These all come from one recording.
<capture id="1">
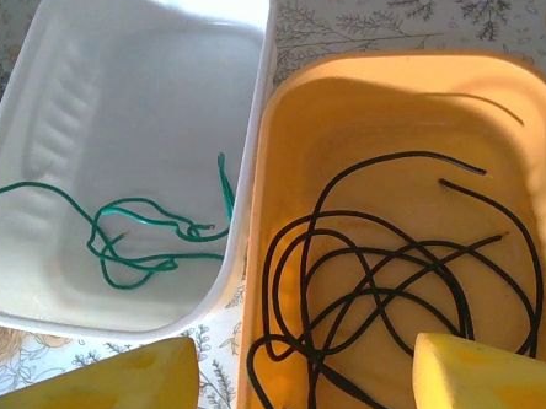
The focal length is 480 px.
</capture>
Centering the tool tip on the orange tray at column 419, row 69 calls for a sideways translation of 6.9 cm right.
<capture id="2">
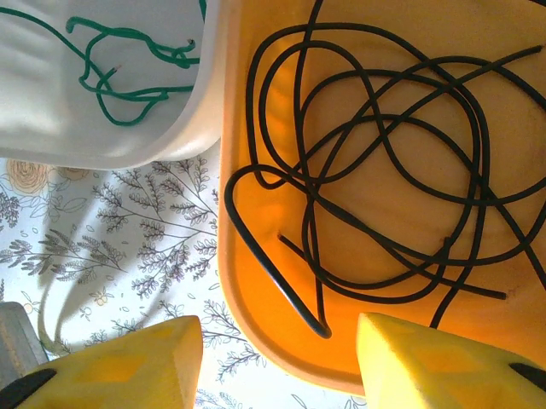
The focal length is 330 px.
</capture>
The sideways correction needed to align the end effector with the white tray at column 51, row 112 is 15.3 cm left.
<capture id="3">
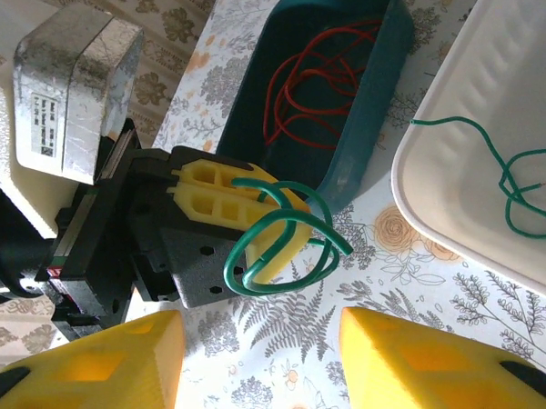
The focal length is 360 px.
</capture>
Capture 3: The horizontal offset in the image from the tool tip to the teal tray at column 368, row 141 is 9.9 cm right.
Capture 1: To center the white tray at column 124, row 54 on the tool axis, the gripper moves 13.5 cm left and 0.1 cm up.
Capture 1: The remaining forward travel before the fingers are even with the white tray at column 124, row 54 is 30.8 cm.
